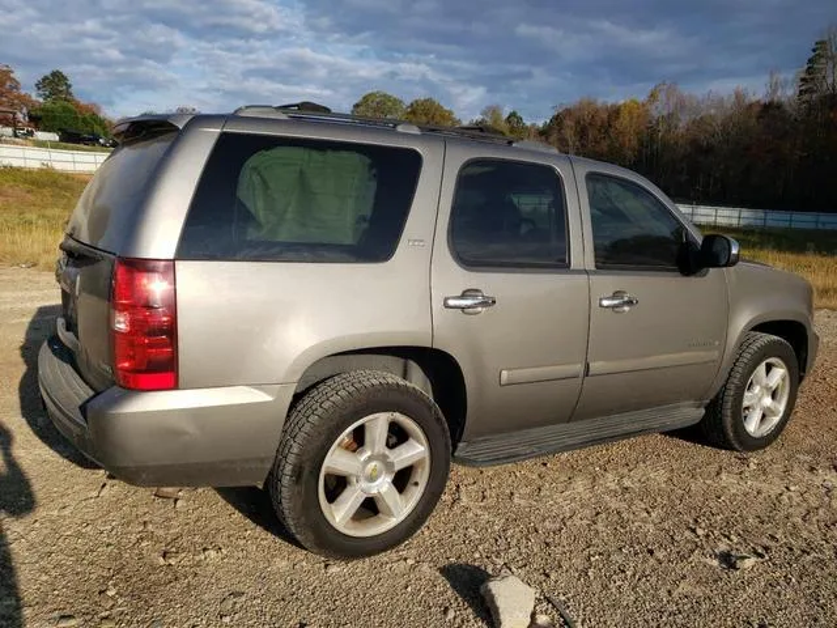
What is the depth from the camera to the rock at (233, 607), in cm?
263.3
